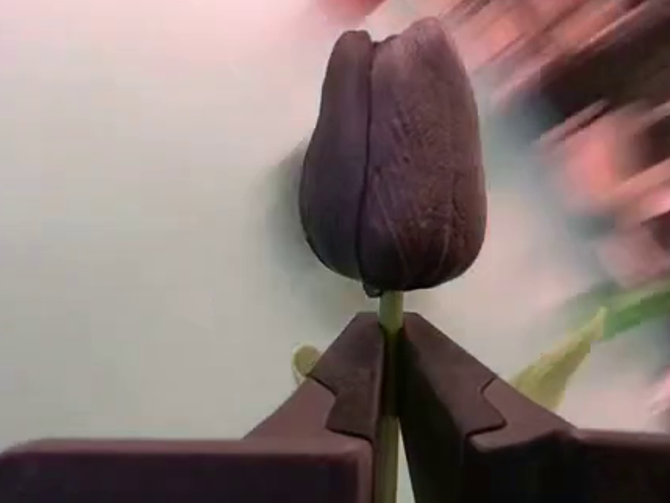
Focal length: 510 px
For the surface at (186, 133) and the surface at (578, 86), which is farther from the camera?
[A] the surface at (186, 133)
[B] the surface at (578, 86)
[B]
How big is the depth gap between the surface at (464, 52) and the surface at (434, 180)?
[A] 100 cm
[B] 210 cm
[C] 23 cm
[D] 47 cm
[D]
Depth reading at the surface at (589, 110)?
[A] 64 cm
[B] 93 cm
[A]
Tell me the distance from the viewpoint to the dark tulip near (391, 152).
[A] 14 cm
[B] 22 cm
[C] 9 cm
[C]
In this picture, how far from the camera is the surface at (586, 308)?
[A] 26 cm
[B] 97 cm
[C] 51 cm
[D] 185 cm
[C]
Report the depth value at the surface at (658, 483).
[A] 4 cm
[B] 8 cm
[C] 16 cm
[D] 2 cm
[A]
